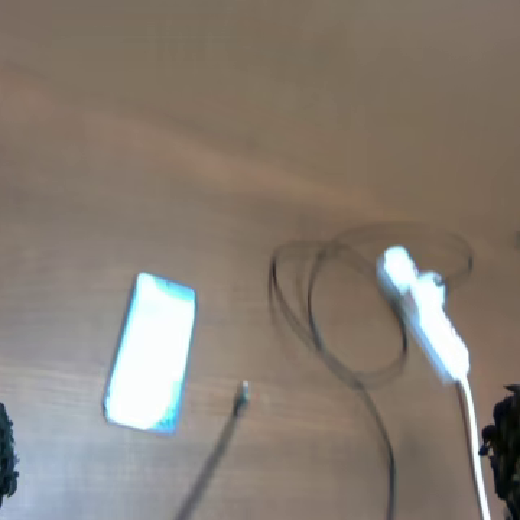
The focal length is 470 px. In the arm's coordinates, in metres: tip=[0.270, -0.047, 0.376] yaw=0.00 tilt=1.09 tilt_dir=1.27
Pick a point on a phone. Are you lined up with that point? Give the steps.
Phone: at (152, 360)
Going straight down, the gripper lands at: (4, 515)
Gap right in the picture ≈ 0.109 m
Gap up in the picture ≈ 0.151 m
Picture right, in the arm's axes = (cos(yaw), sin(yaw)) = (cos(0.00), sin(0.00)) = (1.000, 0.000)
Picture up, in the arm's axes = (-sin(yaw), cos(yaw)) = (0.000, 1.000)
Move = gap right × picture right + gap up × picture up = 0.109 × (1.000, 0.000) + 0.151 × (0.000, 1.000) = (0.109, 0.151) m
New position = tip + move = (0.270, -0.047) + (0.109, 0.151) = (0.379, 0.104) m
Distance to move = √(0.109² + 0.151²) = 0.186 m
Lined up (within 0.02 m)? 0.186 ≥ 0.02, so no
